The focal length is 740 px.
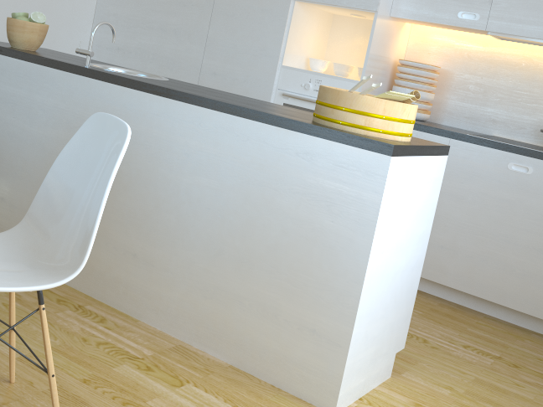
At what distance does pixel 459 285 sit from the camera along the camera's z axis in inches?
167

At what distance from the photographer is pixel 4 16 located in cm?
485

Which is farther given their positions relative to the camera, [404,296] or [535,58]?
[535,58]

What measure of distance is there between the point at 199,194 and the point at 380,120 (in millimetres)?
764

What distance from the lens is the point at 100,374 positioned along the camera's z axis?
255cm

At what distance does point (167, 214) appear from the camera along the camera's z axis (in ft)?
9.77

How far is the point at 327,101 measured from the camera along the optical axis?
2697 millimetres

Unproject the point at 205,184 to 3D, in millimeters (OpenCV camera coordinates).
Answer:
(-255, -73, 2871)

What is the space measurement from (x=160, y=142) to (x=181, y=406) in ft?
3.41

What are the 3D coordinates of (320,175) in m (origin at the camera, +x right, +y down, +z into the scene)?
(0.17, -0.10, 2.62)

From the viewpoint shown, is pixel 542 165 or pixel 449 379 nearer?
pixel 449 379

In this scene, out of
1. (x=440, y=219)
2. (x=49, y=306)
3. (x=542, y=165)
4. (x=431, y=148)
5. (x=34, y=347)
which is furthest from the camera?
(x=440, y=219)

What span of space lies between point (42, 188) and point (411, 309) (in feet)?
5.23

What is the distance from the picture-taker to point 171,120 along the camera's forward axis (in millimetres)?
2938

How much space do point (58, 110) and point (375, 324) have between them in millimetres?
1651

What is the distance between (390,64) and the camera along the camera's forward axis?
473cm

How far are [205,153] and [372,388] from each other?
3.57ft

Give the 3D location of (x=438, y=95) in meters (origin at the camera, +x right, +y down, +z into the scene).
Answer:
(1.08, -0.70, 4.81)

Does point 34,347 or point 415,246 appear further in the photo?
point 415,246

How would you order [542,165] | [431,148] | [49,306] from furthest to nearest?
1. [542,165]
2. [49,306]
3. [431,148]

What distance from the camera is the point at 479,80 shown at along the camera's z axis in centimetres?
468

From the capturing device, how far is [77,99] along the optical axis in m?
3.20

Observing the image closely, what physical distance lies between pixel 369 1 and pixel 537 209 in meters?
1.53
